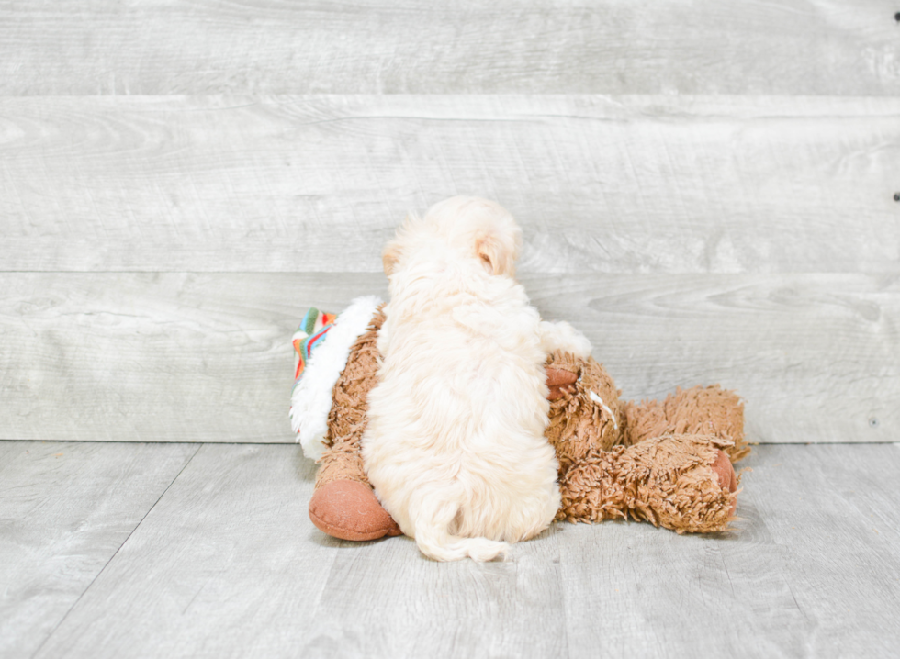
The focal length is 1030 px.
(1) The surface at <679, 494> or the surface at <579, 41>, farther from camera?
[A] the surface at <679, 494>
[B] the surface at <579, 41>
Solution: B
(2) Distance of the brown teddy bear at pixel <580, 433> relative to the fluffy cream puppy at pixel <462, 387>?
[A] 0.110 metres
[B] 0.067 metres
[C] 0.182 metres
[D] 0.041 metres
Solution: A
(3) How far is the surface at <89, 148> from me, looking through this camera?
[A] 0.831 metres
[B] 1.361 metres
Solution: A
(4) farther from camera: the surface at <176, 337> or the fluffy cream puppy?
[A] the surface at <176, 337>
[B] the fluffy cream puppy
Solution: A
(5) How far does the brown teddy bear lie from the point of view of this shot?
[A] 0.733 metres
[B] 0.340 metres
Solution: A
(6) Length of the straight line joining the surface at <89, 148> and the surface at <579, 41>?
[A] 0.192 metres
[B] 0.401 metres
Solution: B
